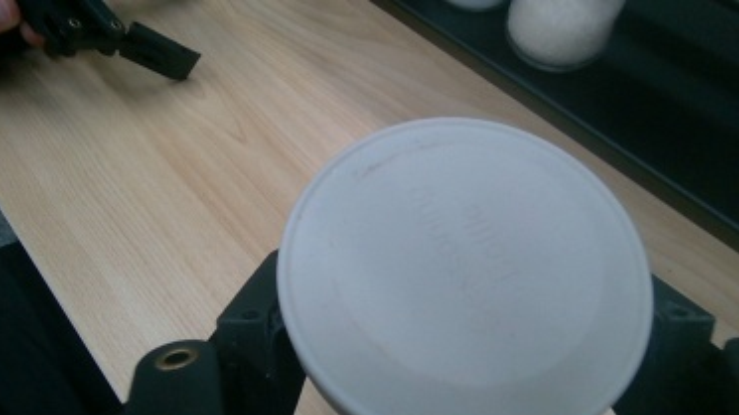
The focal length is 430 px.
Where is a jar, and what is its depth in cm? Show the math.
Pixel: (559, 24)
Opposite edges: (509, 34), (608, 34)
Size in the image = 608 − 509 = 99 px
True size ≈ 5.8 cm
Distance = focal length × true size / size in the image = 430 × 5.8 / 99 = 25.2 cm
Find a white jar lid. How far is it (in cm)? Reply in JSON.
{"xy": [463, 288], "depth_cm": 7.0}
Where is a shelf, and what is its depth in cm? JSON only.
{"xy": [714, 128], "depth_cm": 26.5}
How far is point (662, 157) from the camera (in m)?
0.252
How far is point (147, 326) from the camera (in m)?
0.202
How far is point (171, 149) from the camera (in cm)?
25.4
